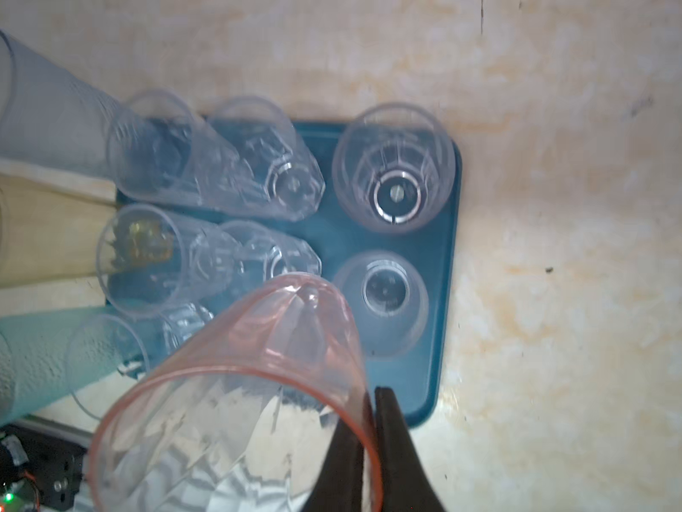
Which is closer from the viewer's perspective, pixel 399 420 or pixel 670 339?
pixel 399 420

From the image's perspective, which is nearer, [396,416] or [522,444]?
[396,416]

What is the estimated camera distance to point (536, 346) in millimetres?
253

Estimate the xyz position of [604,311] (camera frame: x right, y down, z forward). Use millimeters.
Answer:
(239, 47, 238)

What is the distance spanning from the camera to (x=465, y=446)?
0.879ft

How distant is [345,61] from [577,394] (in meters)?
0.381

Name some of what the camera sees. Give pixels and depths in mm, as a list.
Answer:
- tray (434, 389): 270 mm

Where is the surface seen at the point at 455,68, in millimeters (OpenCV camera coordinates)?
(115, -175, 275)

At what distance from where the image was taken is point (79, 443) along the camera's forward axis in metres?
0.377

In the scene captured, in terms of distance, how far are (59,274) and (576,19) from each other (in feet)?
1.632

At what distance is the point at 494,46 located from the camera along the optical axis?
0.870 feet

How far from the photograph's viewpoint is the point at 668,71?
0.742ft

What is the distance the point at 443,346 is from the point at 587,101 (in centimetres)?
25.3

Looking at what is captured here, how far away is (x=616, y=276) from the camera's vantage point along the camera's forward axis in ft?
0.774

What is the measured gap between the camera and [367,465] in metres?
0.074

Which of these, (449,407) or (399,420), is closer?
(399,420)

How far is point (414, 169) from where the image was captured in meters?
0.273

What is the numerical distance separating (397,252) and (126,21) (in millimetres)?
430
